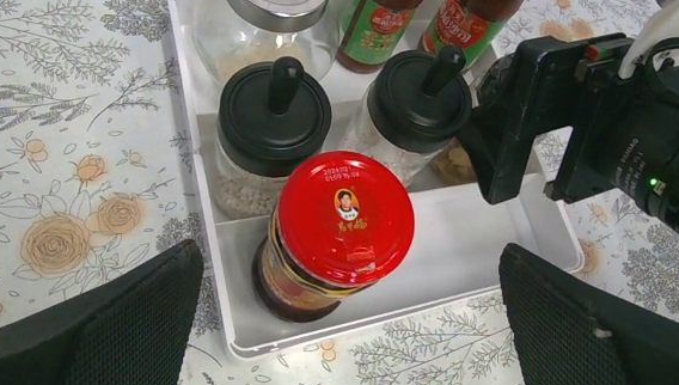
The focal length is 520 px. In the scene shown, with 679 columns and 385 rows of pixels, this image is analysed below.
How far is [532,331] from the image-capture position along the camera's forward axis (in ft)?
0.397

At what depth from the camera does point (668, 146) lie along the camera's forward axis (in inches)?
9.14

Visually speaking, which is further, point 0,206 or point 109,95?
point 109,95

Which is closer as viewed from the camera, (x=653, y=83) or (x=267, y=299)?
(x=653, y=83)

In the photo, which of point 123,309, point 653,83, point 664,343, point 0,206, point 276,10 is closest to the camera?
point 664,343

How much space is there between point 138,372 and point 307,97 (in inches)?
7.91

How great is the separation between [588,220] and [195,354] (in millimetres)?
345

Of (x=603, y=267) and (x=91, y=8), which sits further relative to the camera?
(x=603, y=267)

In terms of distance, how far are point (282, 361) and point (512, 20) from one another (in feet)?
1.327

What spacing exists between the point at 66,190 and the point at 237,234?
0.379 ft

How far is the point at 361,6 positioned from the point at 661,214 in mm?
245

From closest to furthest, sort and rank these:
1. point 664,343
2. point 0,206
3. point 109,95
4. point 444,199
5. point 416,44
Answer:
1. point 664,343
2. point 0,206
3. point 109,95
4. point 444,199
5. point 416,44

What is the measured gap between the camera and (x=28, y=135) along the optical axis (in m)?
0.354

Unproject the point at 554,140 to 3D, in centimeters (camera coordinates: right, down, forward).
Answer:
(20.2, -4.9, 47.3)

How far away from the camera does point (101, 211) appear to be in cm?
34.8

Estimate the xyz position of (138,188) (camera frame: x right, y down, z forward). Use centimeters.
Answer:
(-13.9, -0.3, 35.9)

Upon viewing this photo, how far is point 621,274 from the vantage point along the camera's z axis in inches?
17.18

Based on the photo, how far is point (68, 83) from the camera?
0.376 m

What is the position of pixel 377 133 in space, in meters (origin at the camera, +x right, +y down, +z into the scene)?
(0.024, -0.037, 0.320)

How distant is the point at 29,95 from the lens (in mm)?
365

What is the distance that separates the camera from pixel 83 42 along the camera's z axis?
39.0 centimetres

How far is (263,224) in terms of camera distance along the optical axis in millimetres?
371

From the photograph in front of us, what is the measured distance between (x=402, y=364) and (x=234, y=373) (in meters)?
0.115
